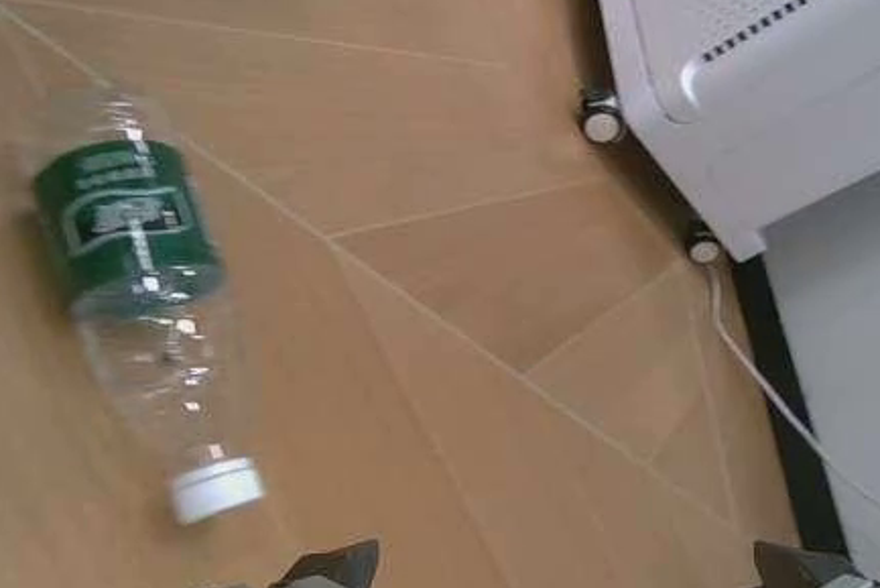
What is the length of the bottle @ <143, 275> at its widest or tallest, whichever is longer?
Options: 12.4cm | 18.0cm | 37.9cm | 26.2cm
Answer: 18.0cm
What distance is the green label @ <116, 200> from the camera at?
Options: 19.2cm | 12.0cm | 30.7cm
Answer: 30.7cm
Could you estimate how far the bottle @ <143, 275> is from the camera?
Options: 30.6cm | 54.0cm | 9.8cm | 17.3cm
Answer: 30.6cm
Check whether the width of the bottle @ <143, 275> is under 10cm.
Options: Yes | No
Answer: Yes
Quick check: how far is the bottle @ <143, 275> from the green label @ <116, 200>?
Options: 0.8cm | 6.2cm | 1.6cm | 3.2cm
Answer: 3.2cm
